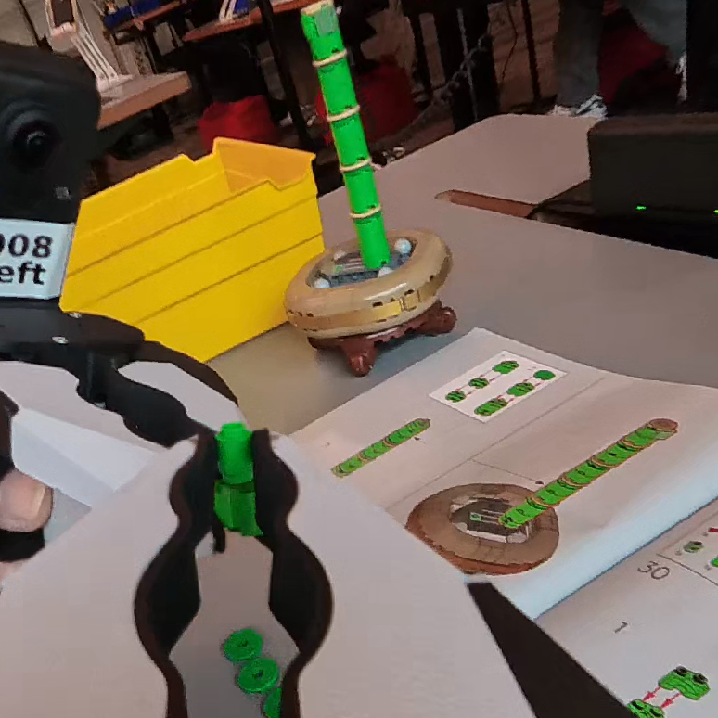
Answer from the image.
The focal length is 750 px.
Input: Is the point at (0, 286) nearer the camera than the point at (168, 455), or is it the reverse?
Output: The point at (168, 455)
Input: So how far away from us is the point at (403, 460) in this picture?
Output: 373 millimetres
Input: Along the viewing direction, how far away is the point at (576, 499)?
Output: 302 millimetres
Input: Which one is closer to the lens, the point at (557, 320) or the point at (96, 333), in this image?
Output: The point at (96, 333)
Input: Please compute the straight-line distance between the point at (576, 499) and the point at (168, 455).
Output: 220 millimetres
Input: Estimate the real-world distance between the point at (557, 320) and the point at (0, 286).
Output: 309 millimetres
